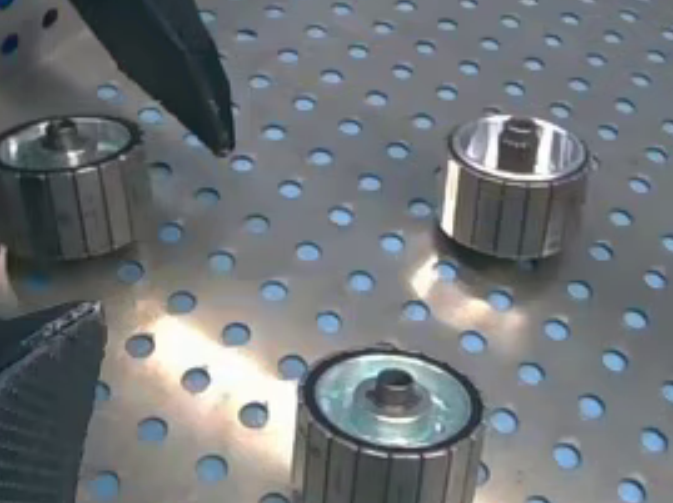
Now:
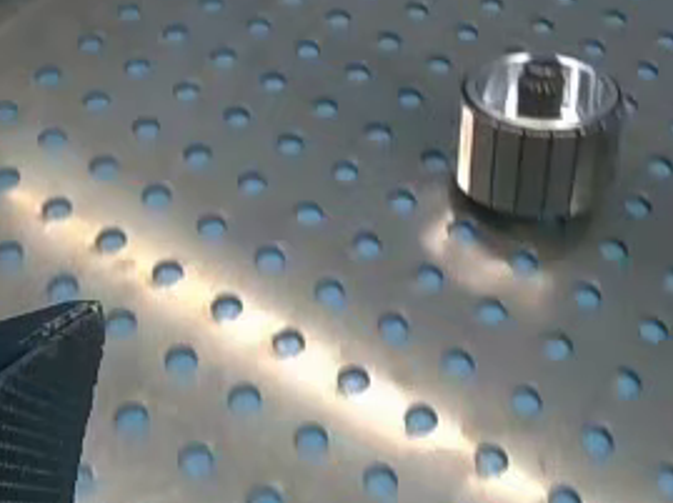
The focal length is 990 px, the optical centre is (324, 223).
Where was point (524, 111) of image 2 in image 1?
[503, 165]
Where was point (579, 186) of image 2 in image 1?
[551, 232]
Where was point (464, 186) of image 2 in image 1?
[448, 230]
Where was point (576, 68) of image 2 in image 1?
[549, 129]
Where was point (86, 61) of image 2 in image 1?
[102, 108]
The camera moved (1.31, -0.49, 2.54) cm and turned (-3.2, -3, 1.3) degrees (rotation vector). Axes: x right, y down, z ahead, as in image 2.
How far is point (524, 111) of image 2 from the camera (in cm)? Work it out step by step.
Match in image 1: (503, 165)
Lens distortion: small
With the camera's turn undone = (503, 165) rotated by (3.2, 3, -1.3) degrees = (556, 104)
Shift in x = 556 - 524 = 32 px
Pixels from centre = 556 - 324 = 232 px
Depth = (focal length * move right - pixels from centre * move ahead) / shift = (990 * 1.31 - 232 * 2.54) / 32 = (1296.9 - 589.28) / 32 = 707.62 / 32 = 22.1 cm
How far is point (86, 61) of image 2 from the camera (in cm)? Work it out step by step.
Match in image 1: (102, 108)
Lens distortion: small
With the camera's turn undone = (102, 108) rotated by (3.2, 3, -1.3) degrees = (151, 58)
Shift in x = 151 - 86 = 65 px
Pixels from centre = 151 - 324 = -173 px
Depth = (focal length * move right - pixels from centre * move ahead) / shift = (990 * 1.31 - (-173) * 2.54) / 65 = (1296.9 - (-439.42)) / 65 = 1736.32 / 65 = 26.7 cm
